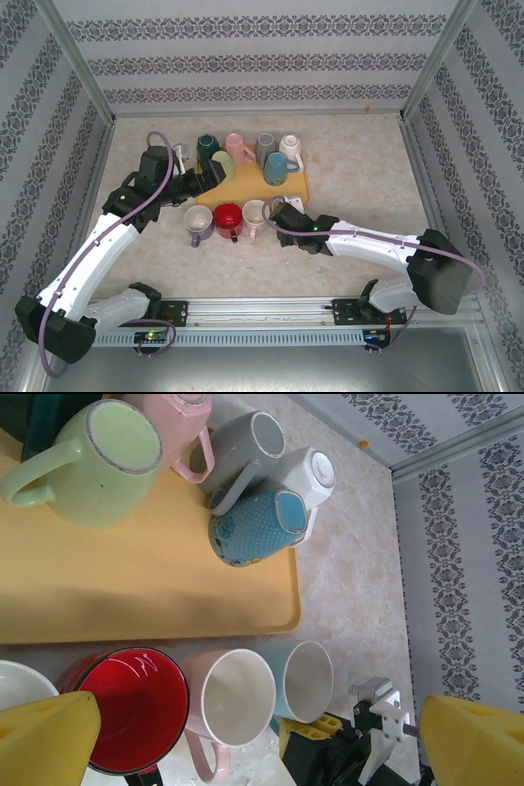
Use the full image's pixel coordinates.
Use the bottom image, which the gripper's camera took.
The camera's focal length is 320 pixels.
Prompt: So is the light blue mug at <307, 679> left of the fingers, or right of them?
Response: Right.

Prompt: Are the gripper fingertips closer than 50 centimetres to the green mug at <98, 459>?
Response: Yes.

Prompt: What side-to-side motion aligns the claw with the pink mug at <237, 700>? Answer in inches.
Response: Left by 0.8 inches.

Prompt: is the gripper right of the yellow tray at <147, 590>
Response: Yes.

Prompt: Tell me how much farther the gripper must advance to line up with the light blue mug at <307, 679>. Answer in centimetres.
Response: Approx. 22.0 centimetres.

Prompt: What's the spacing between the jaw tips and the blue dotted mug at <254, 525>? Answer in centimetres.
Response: Approx. 28.0 centimetres.

